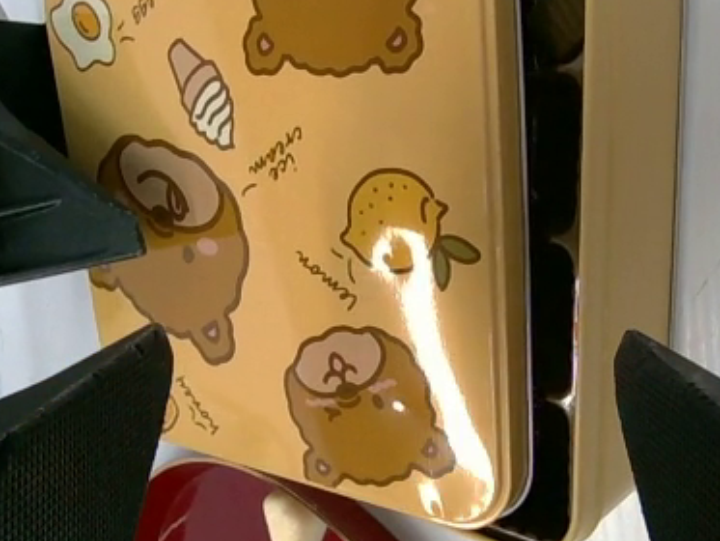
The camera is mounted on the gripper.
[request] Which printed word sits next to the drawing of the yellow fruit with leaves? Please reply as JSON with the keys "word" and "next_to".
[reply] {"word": "lemon", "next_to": "drawing of the yellow fruit with leaves"}
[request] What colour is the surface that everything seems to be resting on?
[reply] The surface looks white or pale grey.
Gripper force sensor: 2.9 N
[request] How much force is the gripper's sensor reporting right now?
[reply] The gripper force sensor reads 2.9 N.
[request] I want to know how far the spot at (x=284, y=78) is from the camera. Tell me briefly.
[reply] It's about 0.209 metres away.
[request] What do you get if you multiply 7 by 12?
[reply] It's 84.
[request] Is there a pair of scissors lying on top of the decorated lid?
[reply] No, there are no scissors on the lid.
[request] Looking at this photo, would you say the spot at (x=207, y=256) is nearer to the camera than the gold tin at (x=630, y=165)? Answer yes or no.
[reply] No.
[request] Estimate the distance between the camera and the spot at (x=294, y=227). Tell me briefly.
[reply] About 0.218 metres.
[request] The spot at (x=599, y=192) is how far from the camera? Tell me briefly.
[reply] Somewhere near 0.181 metres.
